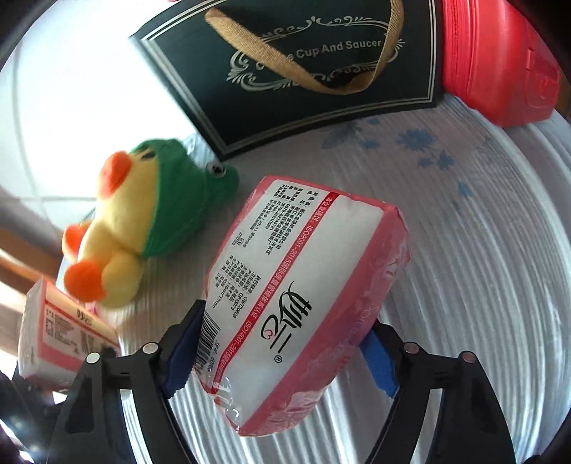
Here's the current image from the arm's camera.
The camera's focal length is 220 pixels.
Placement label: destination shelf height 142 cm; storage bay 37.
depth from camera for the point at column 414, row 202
~15.4 centimeters

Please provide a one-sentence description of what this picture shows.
Two black gripper jaws are positioned near a shiny pink package with a white label on a greyish surface, with a green, yellow and orange plush toy, a black item with a gold ribbon handle, and a red object around it.

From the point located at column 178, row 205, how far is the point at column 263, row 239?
~11.3 centimeters

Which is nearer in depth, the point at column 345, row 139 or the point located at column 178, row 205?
the point located at column 178, row 205

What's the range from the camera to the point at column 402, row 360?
~6.6 centimeters

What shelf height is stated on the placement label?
142 cm

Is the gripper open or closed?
The gripper is open.

